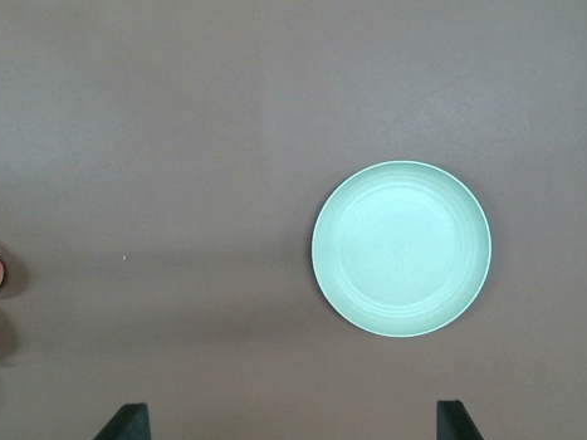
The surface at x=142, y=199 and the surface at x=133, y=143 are 7.4 cm apart.
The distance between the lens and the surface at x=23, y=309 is 70.5 cm.
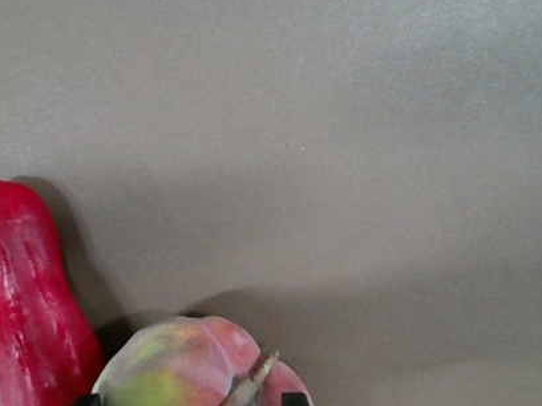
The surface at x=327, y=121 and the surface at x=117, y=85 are 7.8 cm apart.
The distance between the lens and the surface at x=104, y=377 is 15.0 cm.
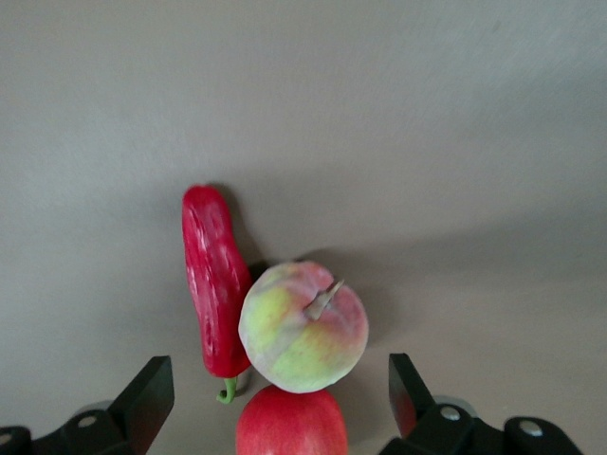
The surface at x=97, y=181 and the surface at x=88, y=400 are 20.5 cm apart.
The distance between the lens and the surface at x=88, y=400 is 33.2 cm.
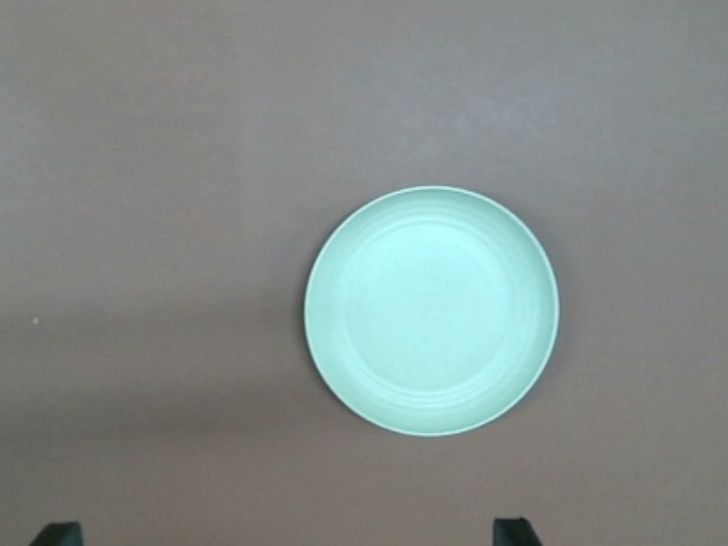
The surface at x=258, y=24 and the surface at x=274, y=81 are 5.2 cm apart.
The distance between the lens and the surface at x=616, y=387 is 65.4 cm.
